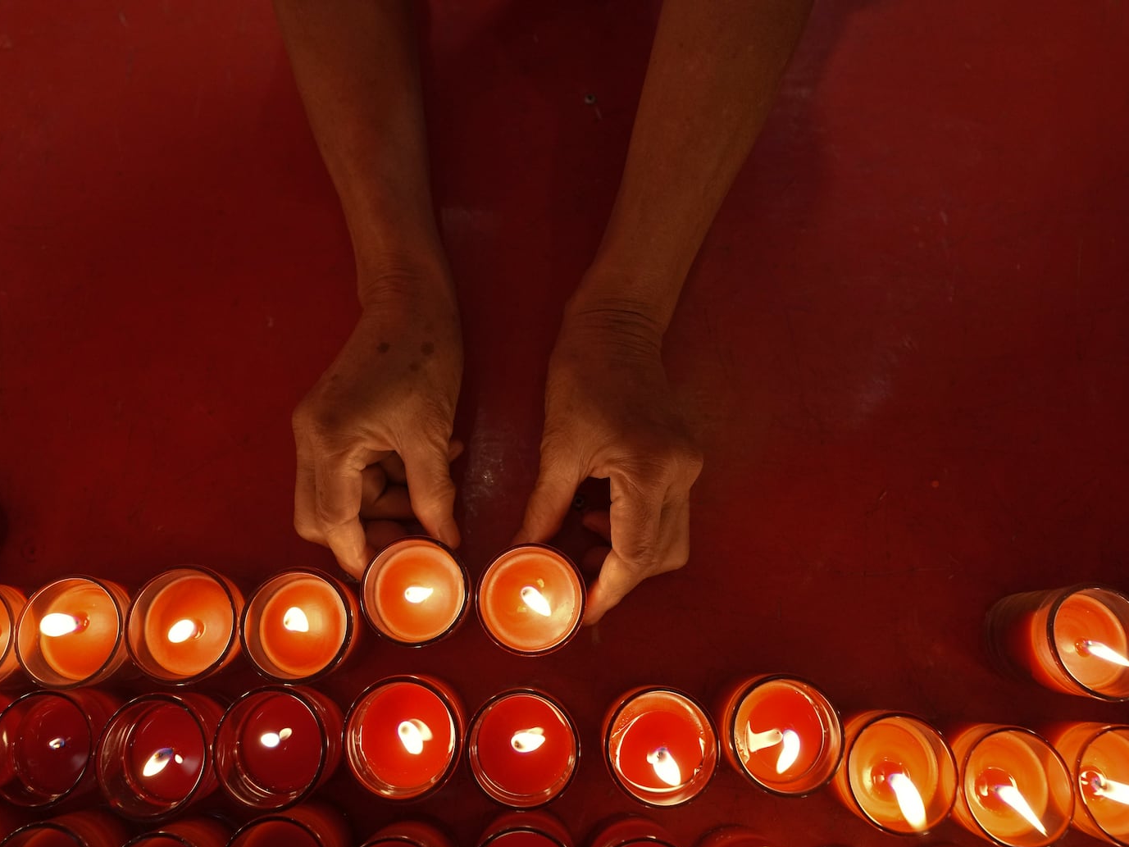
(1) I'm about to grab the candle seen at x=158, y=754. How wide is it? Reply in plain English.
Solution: I'd say 2 inches.
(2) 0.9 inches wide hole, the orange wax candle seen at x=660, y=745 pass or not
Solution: No.
